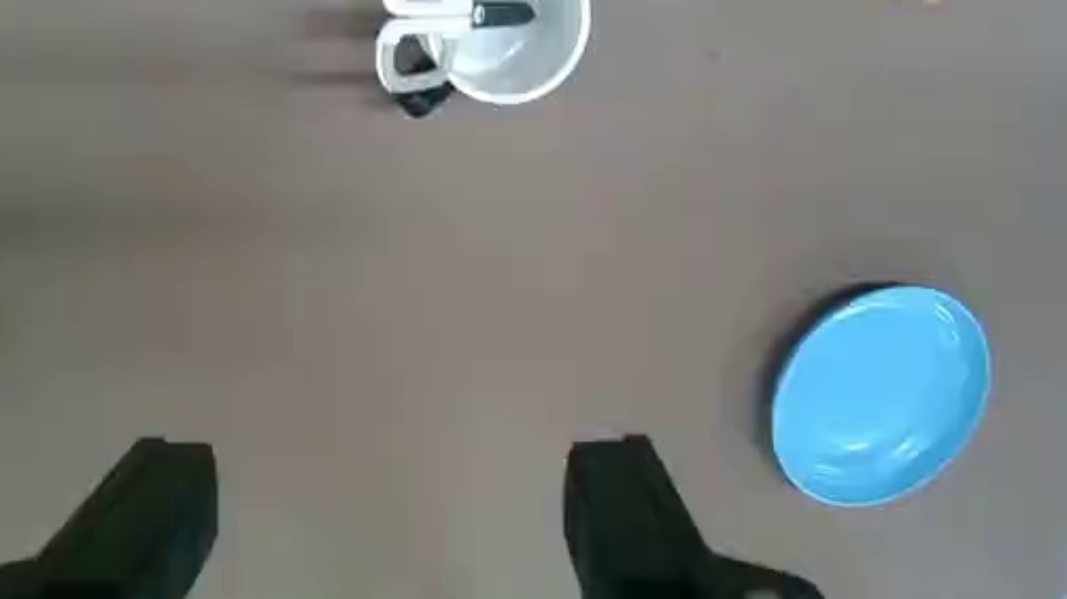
Planning a pinch grasp: is the blue plate located at 883,389 narrower than the 5 inches finger gap? Return JSON.
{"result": false}

Camera distance of the blue plate located at 883,389 (inches)? Return JSON.
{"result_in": 26.8}

